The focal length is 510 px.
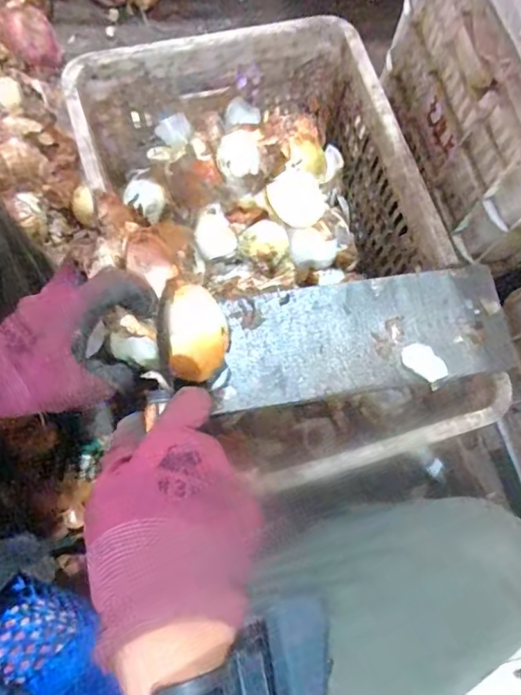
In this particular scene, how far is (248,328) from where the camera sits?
1.592 feet

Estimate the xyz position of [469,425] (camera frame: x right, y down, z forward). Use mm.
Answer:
(205, 77, 488)

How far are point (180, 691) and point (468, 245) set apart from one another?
550 millimetres

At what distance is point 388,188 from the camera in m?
0.62

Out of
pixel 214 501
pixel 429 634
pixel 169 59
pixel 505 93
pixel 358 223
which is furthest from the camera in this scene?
pixel 358 223

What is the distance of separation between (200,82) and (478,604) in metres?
0.64

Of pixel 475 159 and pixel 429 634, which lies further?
pixel 475 159

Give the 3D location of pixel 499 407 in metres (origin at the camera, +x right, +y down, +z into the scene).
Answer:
(0.234, 0.059, 0.489)

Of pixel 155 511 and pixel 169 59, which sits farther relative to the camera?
pixel 169 59

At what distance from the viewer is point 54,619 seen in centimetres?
28.6

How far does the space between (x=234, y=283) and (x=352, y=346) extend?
21.5cm

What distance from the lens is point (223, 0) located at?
3.532ft

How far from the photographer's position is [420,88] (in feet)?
2.00

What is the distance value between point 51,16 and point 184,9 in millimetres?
248

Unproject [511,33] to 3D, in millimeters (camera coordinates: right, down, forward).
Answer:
(217, -271, 442)

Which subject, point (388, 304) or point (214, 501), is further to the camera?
point (388, 304)

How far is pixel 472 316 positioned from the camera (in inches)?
19.71

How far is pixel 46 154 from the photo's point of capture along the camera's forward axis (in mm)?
822

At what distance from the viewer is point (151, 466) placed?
25.9cm

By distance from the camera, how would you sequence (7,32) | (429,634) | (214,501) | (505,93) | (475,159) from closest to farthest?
(214,501)
(429,634)
(505,93)
(475,159)
(7,32)

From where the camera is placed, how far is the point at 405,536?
1.113 feet

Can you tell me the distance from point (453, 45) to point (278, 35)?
0.687 ft

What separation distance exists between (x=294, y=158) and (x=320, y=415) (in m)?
0.32
